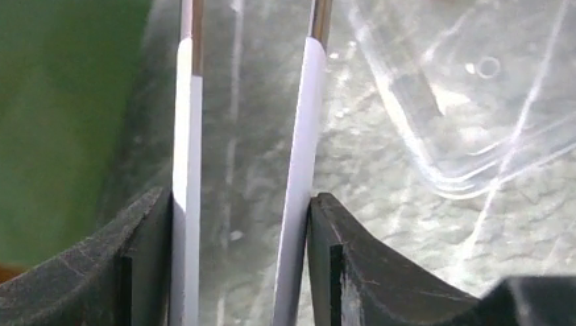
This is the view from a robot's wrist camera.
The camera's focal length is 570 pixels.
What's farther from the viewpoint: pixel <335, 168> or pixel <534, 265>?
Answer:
pixel <335, 168>
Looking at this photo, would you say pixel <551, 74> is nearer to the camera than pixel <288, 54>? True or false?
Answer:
true
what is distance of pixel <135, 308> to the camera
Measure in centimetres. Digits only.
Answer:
9.9
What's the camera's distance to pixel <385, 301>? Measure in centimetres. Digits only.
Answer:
7.5
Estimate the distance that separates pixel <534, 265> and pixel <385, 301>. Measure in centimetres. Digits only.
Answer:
21.6
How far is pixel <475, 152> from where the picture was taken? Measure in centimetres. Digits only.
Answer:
28.8
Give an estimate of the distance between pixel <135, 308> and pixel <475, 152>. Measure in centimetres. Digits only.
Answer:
22.5
